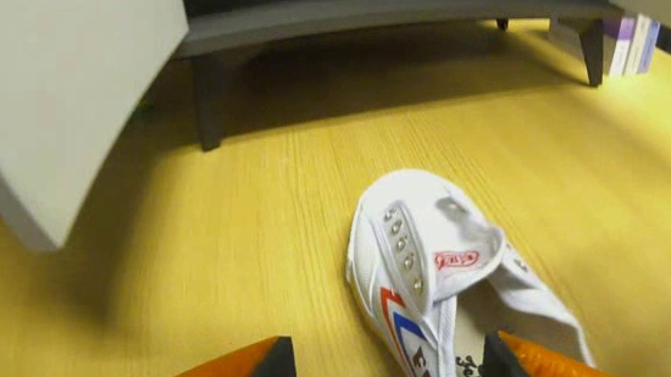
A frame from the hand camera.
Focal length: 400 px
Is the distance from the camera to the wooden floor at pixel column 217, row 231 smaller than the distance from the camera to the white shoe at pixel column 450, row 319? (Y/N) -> N
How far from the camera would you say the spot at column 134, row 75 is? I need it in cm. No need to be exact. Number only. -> 20
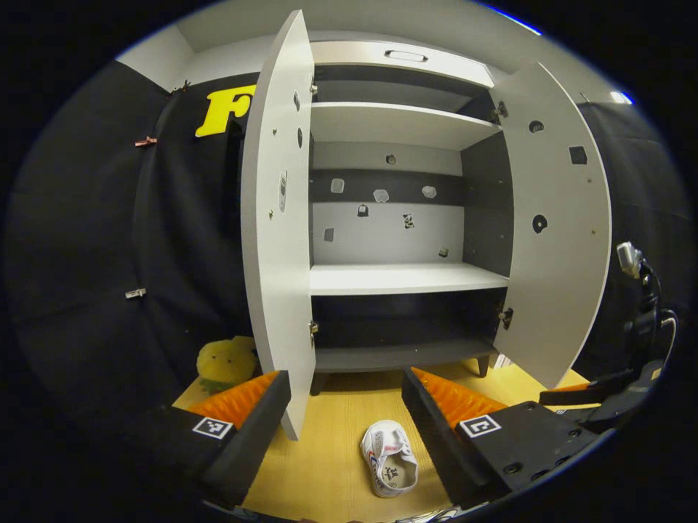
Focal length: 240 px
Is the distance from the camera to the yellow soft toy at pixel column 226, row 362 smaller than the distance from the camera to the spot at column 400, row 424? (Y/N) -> N
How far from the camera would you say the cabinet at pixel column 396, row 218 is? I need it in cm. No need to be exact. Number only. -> 70
